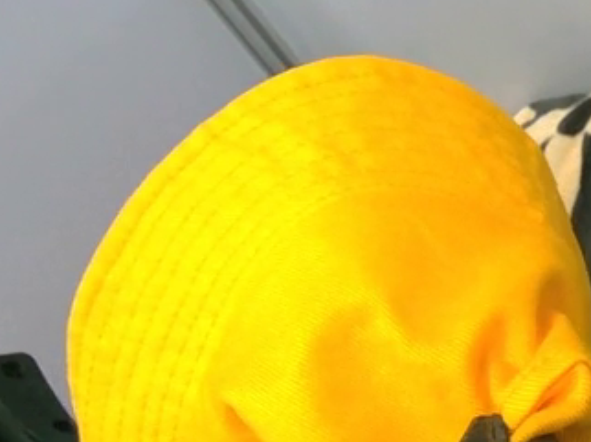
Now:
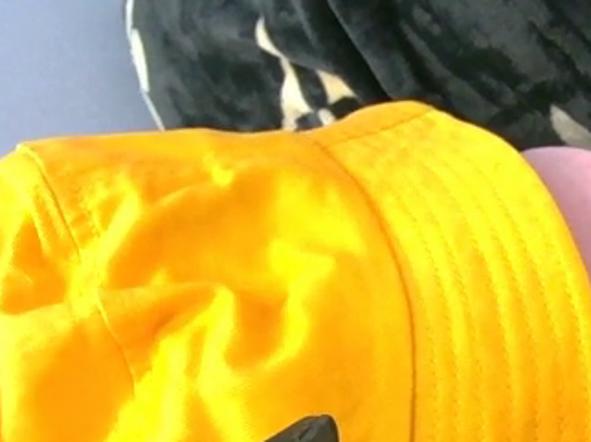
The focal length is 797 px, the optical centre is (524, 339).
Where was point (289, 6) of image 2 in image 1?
hidden
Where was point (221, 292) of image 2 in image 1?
moved
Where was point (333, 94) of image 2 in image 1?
hidden
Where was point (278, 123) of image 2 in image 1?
hidden
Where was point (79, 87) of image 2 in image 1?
hidden
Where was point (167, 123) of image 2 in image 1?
hidden
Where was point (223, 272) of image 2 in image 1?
moved
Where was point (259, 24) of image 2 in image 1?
hidden
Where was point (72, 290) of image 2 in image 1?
moved
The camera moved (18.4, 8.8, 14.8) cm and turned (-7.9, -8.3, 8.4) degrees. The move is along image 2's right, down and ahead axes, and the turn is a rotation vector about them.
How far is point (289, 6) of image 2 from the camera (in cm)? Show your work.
Same point in image 1: hidden, so can't triangulate
Depth ≈ 45.4 cm
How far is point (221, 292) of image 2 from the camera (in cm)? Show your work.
Same point in image 1: it moved, so can't triangulate
Depth ≈ 19.0 cm
